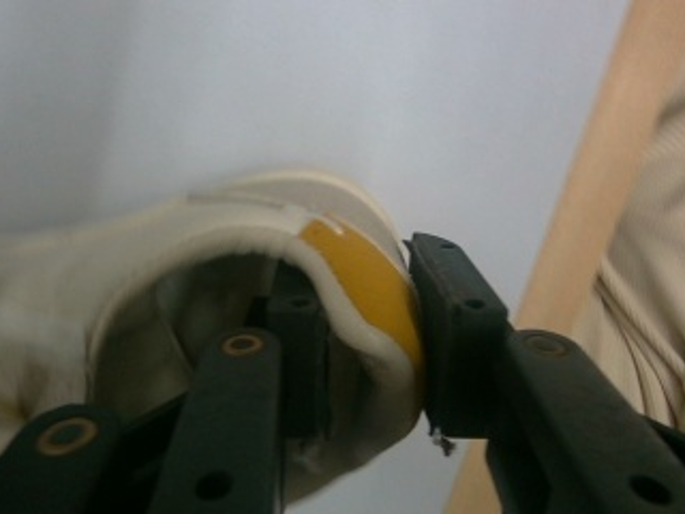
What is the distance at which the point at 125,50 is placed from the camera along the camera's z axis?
11.8 centimetres

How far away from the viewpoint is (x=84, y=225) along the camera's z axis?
12.5 cm

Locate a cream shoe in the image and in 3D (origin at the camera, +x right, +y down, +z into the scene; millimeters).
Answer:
(191, 311), at (-38, 14, 116)

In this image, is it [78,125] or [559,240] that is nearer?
[78,125]

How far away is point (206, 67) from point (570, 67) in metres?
0.108

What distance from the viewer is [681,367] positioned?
25.0 cm

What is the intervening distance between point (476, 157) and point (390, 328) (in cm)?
8.0

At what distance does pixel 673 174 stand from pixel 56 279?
28.2cm

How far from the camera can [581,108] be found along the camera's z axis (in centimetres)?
14.7

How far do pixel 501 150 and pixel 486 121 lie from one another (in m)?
0.011

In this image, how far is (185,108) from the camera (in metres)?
0.124

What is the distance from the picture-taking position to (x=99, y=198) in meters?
0.124

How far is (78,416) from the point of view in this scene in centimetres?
6.0

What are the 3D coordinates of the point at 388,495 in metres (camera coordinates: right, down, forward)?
(0.016, 0.085, 0.165)

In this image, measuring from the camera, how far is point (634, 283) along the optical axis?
0.253m

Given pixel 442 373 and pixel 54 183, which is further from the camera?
pixel 54 183

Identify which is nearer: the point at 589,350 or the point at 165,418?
the point at 165,418

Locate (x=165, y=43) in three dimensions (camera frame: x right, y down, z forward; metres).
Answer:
(-0.047, -0.056, 0.120)
